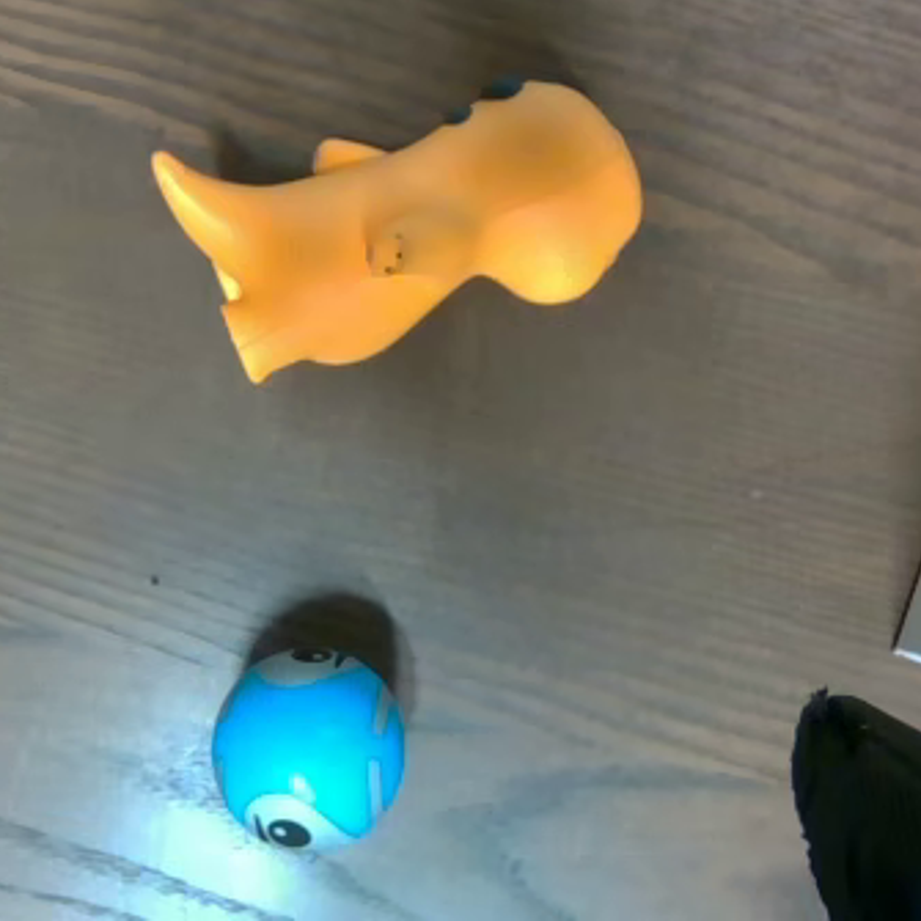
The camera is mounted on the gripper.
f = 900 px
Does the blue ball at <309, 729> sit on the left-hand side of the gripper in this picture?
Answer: Yes.
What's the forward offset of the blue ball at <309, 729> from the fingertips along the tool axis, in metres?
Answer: 0.119 m.
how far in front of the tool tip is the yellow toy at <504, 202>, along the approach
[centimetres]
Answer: 19.5 cm.
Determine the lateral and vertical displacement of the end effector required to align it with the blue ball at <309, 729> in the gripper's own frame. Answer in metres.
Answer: Left: 0.016 m and down: 0.116 m.
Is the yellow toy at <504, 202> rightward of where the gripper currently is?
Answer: Yes.
